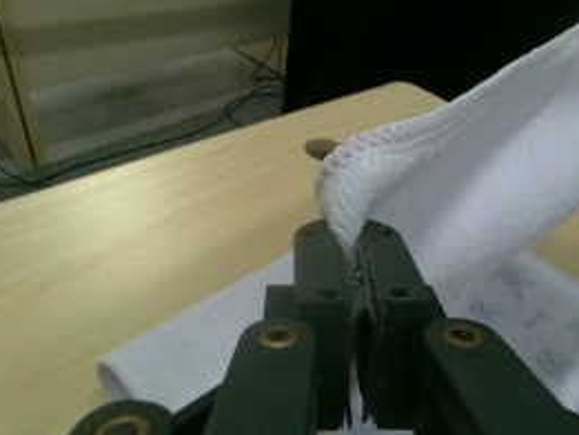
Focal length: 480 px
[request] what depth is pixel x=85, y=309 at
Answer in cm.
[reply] 34.7 cm
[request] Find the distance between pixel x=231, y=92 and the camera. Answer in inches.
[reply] 81.6 in
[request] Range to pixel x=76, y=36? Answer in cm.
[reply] 139.5 cm
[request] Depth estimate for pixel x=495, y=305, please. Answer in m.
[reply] 0.393 m
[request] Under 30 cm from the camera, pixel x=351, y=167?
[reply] Yes
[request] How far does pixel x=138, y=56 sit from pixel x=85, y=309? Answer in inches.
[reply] 55.2 in
